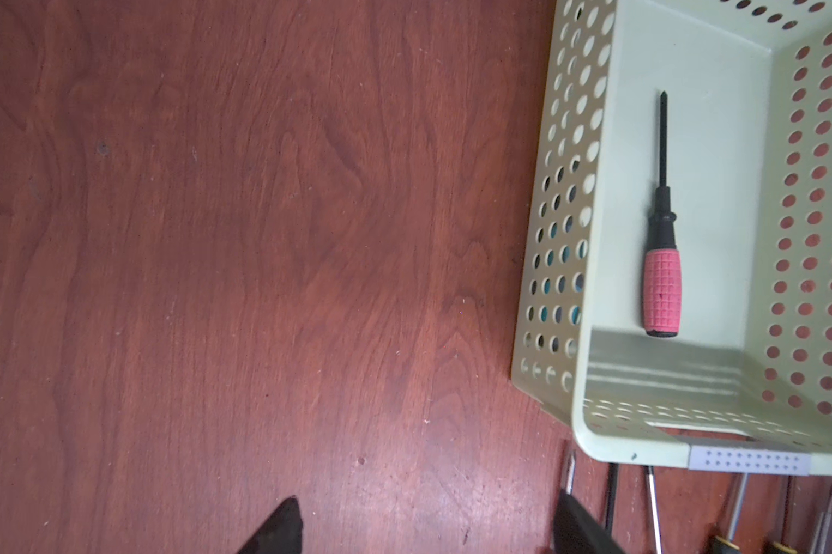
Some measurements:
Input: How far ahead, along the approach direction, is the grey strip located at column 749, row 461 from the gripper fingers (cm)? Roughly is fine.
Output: 6 centimetres.
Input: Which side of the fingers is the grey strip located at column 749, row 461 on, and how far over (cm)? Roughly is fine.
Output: Right 15 centimetres.
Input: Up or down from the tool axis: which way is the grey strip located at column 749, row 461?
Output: Down.
